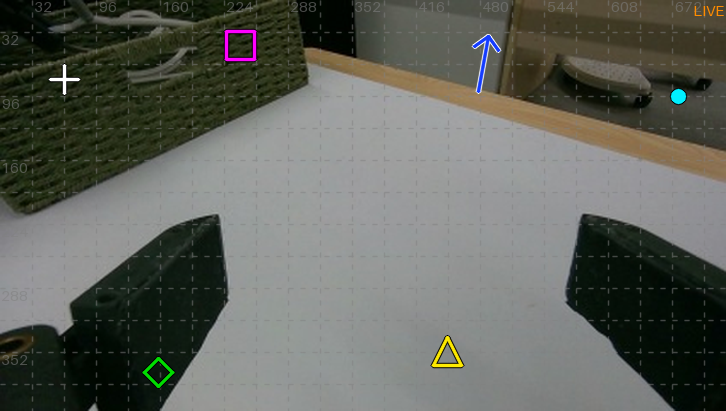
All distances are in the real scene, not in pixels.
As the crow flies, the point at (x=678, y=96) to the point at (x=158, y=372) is 84 inches.
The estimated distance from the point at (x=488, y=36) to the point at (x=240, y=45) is 47 inches.
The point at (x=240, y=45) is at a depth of 18 inches.
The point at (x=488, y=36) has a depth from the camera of 54 inches.
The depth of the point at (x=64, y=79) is 13 inches.
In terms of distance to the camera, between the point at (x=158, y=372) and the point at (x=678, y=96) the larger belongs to the point at (x=678, y=96).
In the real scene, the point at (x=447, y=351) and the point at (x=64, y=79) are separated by 16 inches, point to point.
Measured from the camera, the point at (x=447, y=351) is 9 inches away.
